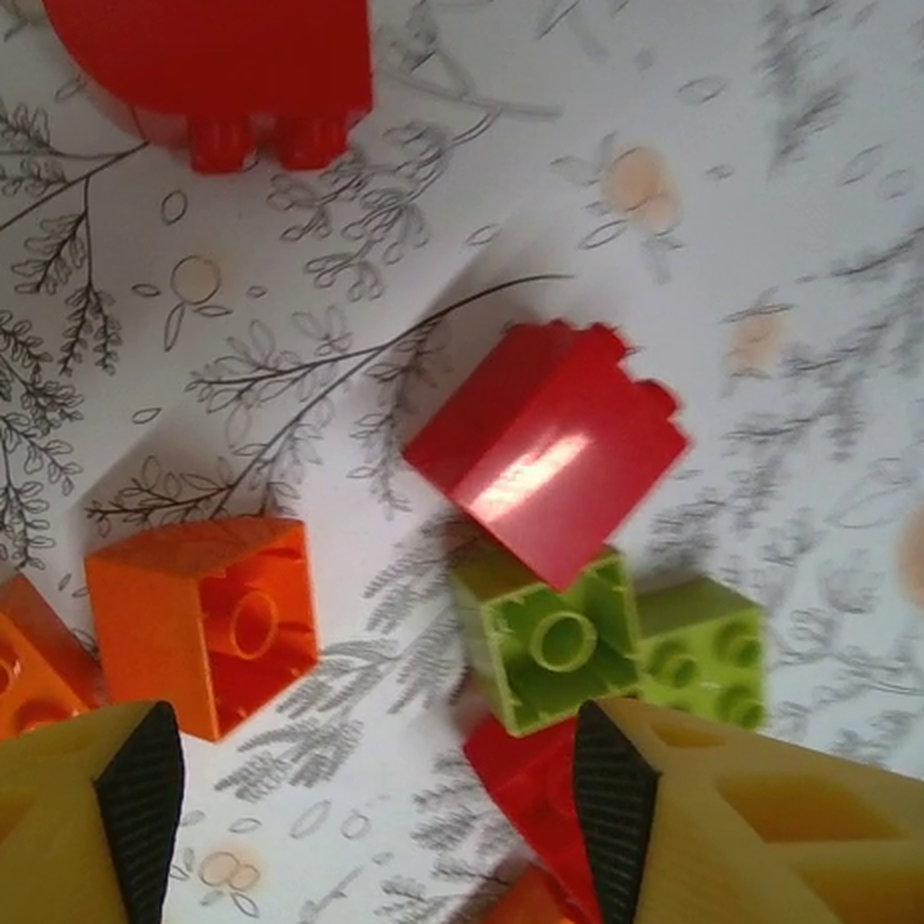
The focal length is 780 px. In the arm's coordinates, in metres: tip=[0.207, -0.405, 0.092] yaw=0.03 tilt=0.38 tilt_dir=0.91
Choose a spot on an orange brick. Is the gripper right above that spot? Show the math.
Orange brick: pixel (3, 671)
Going straight down, the gripper lands at: (297, 576)
Offset right in the picture ~ -0.053 m
Offset up in the picture ~ -0.010 m
Picture right, in the arm's axes = (cos(yaw), sin(yaw)) = (cos(0.03), sin(0.03)) = (1.000, 0.030)
Picture up, in the arm's axes = (-sin(yaw), cos(yaw)) = (-0.030, 1.000)
Move = offset right * picture right + offset up * picture up = -0.053 * (1.000, 0.030) + (-0.010) * (-0.030, 1.000) = (-0.053, -0.012) m
Goal = tip + move = (0.207, -0.405) + (-0.053, -0.012) = (0.154, -0.417) m
Length of the move = sqrt((-0.053)**2 + (-0.012)**2) = 0.054 m
Lined up (within 0.02 m)? 0.054 >= 0.02, so no
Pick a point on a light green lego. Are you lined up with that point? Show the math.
Light green lego: pixel (549, 651)
Going straight down, the gripper lands at: (297, 576)
Offset right in the picture ~ 0.051 m
Offset up in the picture ~ -0.020 m
Picture right, in the arm's axes = (cos(yaw), sin(yaw)) = (cos(0.03), sin(0.03)) = (1.000, 0.030)
Picture up, in the arm's axes = (-sin(yaw), cos(yaw)) = (-0.030, 1.000)
Move = offset right * picture right + offset up * picture up = 0.051 * (1.000, 0.030) + (-0.020) * (-0.030, 1.000) = (0.052, -0.018) m
Goal = tip + move = (0.207, -0.405) + (0.052, -0.018) = (0.259, -0.423) m
Length of the move = sqrt(0.052**2 + (-0.018)**2) = 0.055 m
Lined up (within 0.02 m)? 0.055 >= 0.02, so no
